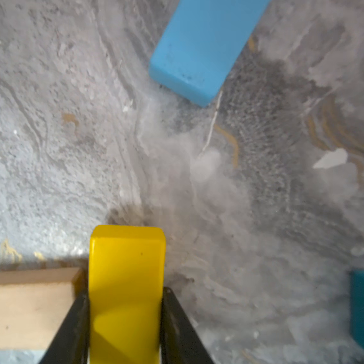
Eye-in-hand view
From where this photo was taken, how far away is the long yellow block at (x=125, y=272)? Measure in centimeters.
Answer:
7.8
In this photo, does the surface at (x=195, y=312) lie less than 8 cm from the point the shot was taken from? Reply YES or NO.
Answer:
NO.
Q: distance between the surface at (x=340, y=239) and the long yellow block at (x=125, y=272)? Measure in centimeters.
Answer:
9.1
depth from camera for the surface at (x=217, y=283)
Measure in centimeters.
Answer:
10.6
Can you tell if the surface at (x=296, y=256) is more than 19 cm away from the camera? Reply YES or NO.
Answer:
NO.
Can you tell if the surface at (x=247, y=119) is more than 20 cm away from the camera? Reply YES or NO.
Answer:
NO.
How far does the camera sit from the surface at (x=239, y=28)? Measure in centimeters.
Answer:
8.3
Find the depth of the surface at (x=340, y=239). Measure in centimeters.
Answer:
11.1
